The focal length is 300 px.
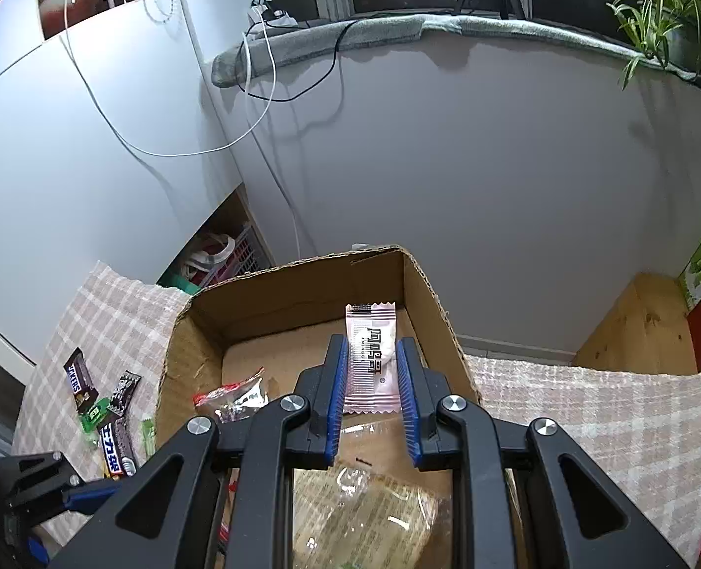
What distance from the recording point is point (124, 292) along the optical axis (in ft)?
1.024

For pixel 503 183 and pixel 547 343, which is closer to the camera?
pixel 503 183

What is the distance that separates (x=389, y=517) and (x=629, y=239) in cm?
64.1

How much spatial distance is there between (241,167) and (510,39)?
61.9 cm

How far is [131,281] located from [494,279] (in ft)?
2.273

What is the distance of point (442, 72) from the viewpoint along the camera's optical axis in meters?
0.356

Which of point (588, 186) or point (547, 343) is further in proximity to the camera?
point (547, 343)

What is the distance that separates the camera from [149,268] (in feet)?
1.636

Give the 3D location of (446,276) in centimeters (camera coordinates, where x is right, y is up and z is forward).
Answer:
(22.5, 1.8, 68.9)

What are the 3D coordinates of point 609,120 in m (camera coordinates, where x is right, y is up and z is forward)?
(0.393, 0.246, 0.283)

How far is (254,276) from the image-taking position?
0.196 meters

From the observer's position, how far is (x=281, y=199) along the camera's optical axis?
27.41 inches

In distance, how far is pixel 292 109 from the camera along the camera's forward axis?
497 millimetres

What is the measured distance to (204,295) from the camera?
19.7 centimetres

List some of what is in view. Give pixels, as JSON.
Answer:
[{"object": "bar", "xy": [77, 379]}]

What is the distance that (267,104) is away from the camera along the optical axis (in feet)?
1.627

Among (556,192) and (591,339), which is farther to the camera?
(591,339)

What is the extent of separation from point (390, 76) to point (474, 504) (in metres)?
0.506
